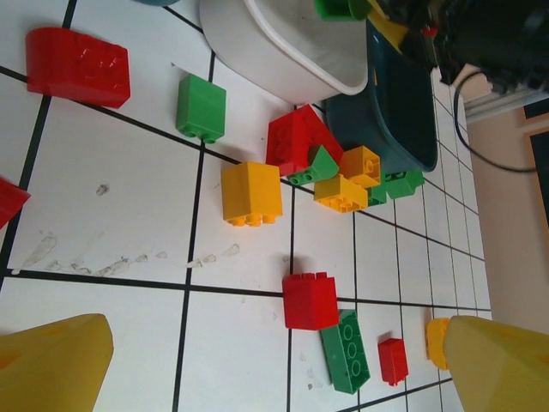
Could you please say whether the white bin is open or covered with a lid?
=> The white bin is open at the top.
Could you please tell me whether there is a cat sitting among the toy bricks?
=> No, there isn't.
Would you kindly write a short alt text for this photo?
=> Red, green and yellow toy bricks lie scattered on a white surface with dark grid lines, near a white bin and a dark teal one.
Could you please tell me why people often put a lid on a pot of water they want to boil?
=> A lid keeps the heat in, so the water boils sooner.
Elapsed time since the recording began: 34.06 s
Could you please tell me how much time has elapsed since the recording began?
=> 34.06 s have elapsed since the recording began.
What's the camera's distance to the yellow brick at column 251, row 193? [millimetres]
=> 236 mm
